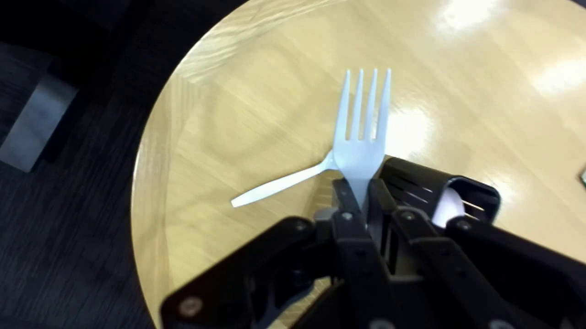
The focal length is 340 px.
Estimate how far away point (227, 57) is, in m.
0.322
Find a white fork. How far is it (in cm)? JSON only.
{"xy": [359, 153], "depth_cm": 16.8}
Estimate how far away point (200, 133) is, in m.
0.330
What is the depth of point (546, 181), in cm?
46.6
